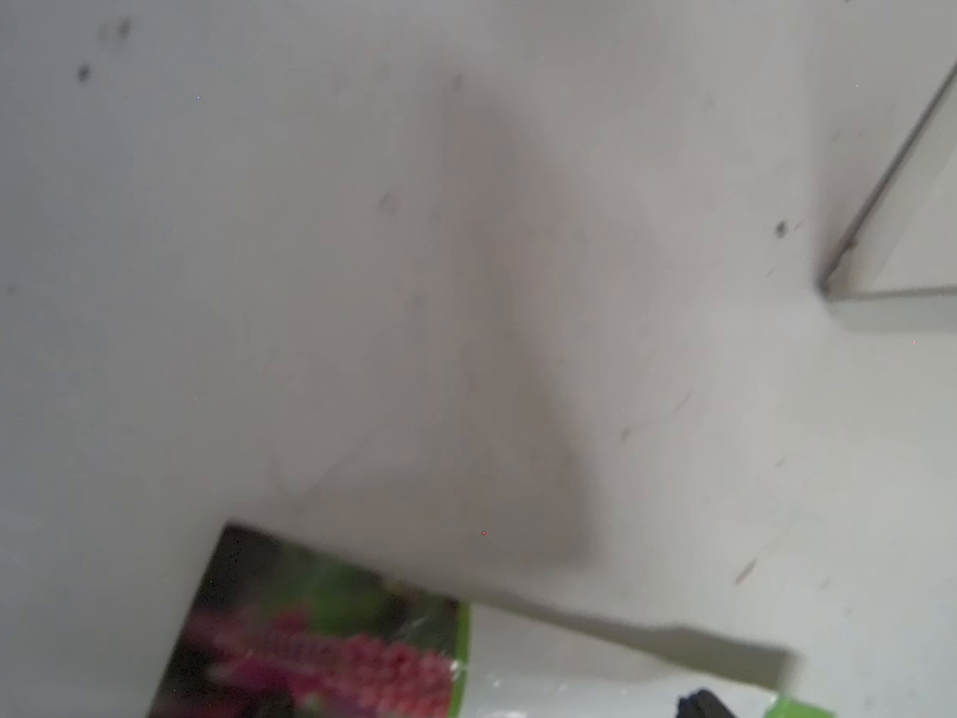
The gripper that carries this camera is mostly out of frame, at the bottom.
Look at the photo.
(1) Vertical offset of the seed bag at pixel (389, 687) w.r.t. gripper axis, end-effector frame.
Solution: Up by 0.002 m
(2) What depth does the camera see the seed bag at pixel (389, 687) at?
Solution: ~0.097 m
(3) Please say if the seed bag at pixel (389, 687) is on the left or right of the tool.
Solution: Left
